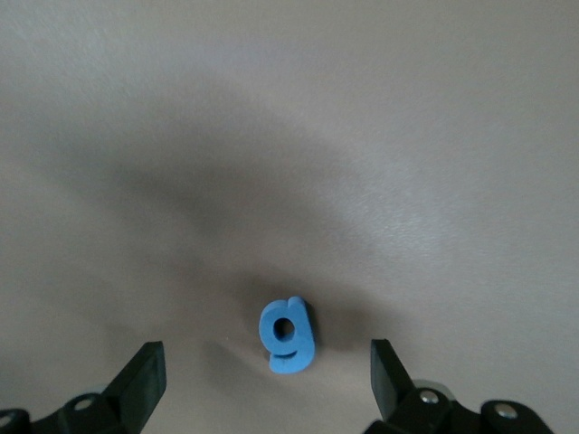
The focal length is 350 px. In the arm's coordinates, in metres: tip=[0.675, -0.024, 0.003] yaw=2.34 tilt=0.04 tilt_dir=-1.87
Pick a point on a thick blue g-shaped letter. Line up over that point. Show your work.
Thick blue g-shaped letter: at (292, 348)
Spot straight below the gripper: (268, 345)
Error right in the picture ≈ 0.011 m
Error up in the picture ≈ -0.001 m
Picture right, in the arm's axes = (cos(yaw), sin(yaw)) = (cos(2.34), sin(2.34)) = (-0.696, 0.718)
Picture up, in the arm's axes = (-sin(yaw), cos(yaw)) = (-0.718, -0.696)
Move = error right × picture right + error up × picture up = 0.011 × (-0.696, 0.718) + (-0.001) × (-0.718, -0.696) = (-0.007, 0.009) m
Target = tip + move = (0.675, -0.024) + (-0.007, 0.009) = (0.668, -0.015) m
Length of the move = √((-0.007)² + 0.009²) = 0.011 m
Lined up already (within 0.02 m)? 0.011 < 0.02, so yes
